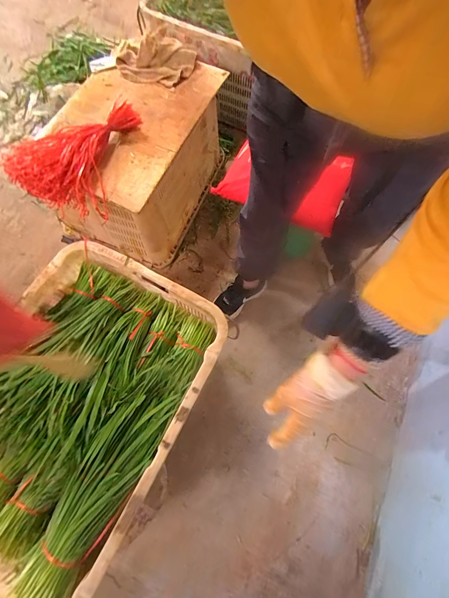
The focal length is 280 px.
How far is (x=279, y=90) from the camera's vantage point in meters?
0.425

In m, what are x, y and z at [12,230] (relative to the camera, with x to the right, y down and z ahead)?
(-0.871, -0.283, 1.166)

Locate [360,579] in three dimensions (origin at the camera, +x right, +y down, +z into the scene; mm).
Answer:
(371, 766, 775)

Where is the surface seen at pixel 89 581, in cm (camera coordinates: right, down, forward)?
(-23.2, 48.6, 48.8)

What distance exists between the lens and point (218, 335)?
2.097 ft

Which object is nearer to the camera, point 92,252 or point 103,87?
point 92,252

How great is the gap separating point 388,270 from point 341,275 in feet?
2.512

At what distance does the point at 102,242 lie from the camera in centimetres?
105.7

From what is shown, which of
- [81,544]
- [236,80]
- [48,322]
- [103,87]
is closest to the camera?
[81,544]

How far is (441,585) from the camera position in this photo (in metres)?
0.570

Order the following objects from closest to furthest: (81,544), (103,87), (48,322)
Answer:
(81,544) < (48,322) < (103,87)

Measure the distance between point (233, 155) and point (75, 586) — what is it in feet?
4.781

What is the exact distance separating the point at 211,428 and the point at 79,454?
40.1 centimetres

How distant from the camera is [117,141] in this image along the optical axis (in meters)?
0.836

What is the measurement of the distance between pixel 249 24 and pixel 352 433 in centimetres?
99.5

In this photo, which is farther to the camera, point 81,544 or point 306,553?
point 306,553

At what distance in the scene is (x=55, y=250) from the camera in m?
1.165

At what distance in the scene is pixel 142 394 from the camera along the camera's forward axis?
0.605 metres

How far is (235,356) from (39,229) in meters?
1.005

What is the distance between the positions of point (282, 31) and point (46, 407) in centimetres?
70.5

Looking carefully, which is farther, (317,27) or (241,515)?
(241,515)

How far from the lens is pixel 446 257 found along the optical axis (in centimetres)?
24.9

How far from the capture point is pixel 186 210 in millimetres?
1115
